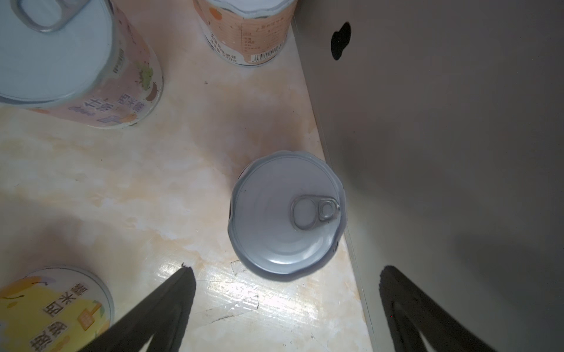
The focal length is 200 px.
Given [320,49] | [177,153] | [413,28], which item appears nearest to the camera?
[413,28]

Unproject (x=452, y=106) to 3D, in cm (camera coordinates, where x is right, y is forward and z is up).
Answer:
(5.8, 6.8, 2.0)

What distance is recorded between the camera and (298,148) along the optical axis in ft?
0.598

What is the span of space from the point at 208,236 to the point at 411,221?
149 millimetres

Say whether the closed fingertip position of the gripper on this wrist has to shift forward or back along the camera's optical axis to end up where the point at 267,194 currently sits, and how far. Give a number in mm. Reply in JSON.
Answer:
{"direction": "forward", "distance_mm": 23}

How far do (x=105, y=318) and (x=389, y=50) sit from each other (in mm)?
244

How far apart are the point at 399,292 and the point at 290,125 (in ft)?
0.447

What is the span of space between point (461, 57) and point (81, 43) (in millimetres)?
162

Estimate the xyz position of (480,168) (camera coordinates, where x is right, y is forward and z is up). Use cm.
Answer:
(6.4, 6.5, -0.1)

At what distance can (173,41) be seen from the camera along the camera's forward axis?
0.159m

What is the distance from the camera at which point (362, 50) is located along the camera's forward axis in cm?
10.2

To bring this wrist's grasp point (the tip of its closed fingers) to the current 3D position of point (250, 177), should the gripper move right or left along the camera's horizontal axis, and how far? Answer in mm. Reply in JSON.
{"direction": "left", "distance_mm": 19}

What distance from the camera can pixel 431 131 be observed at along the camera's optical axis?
0.256ft

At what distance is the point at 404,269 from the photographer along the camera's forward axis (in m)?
0.118

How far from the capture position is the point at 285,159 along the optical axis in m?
0.118

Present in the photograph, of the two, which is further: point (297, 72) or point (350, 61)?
point (297, 72)

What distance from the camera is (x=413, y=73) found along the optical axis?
0.079 m

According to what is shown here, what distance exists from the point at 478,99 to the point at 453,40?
1.9 cm

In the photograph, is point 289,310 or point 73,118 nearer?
point 73,118

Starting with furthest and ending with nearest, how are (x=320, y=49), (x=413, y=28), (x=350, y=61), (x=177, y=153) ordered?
(x=177, y=153), (x=320, y=49), (x=350, y=61), (x=413, y=28)

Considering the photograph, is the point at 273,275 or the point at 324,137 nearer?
the point at 273,275

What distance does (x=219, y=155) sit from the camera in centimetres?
16.8

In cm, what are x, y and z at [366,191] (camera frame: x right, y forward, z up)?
(5.5, 13.4, -1.6)

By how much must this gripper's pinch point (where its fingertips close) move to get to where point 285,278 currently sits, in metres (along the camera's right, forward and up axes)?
(0.001, 0.026, -0.012)

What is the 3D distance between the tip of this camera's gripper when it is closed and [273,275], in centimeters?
2.8

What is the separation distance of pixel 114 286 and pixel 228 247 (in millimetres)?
89

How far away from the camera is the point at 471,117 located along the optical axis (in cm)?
6.4
